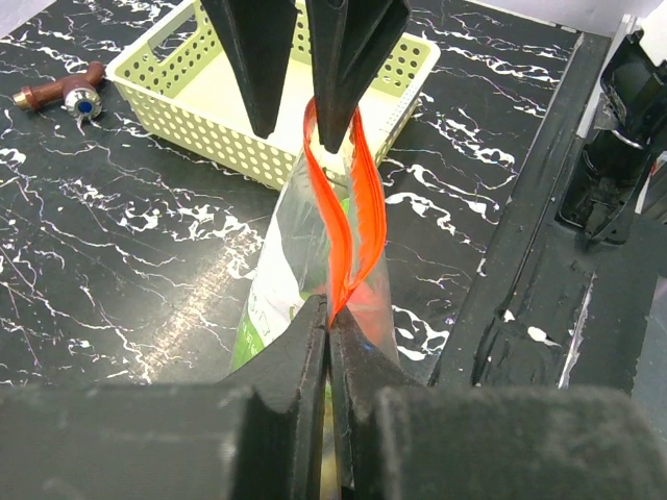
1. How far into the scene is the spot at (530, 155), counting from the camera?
It's 51.4 centimetres away.
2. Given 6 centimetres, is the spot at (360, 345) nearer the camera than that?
No.
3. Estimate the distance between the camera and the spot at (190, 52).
Roughly 54.8 centimetres.
